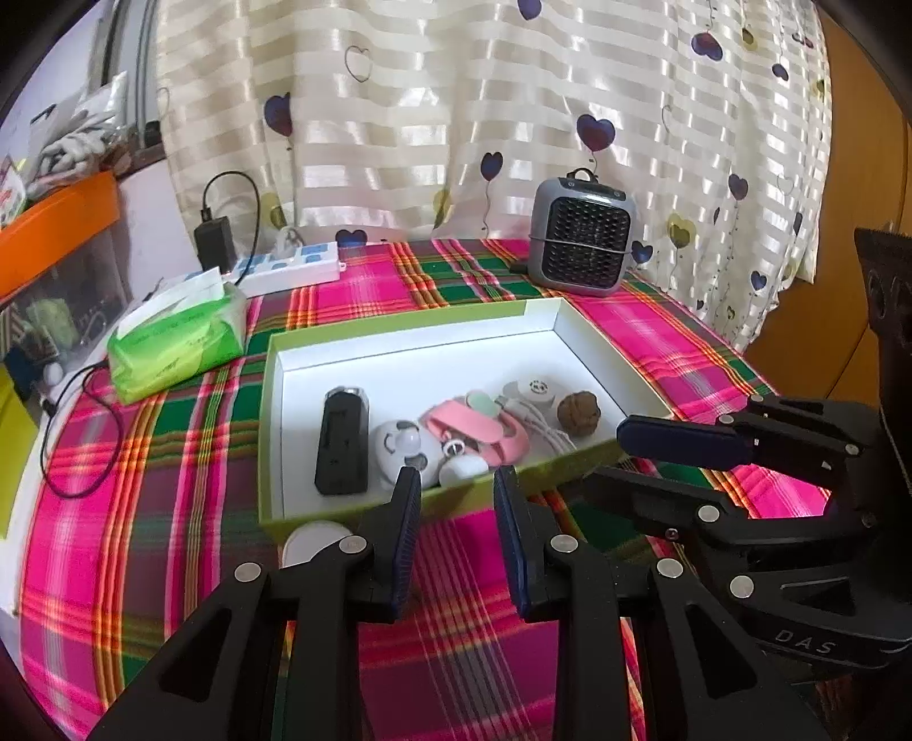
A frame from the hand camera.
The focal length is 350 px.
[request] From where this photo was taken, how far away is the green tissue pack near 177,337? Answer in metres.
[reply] 0.227m
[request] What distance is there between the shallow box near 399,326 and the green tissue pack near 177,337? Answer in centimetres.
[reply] 19.7cm
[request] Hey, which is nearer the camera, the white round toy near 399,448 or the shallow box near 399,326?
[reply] the white round toy
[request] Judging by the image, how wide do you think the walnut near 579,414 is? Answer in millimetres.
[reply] 29mm
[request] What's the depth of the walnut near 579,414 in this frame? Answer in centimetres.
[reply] 20.8cm
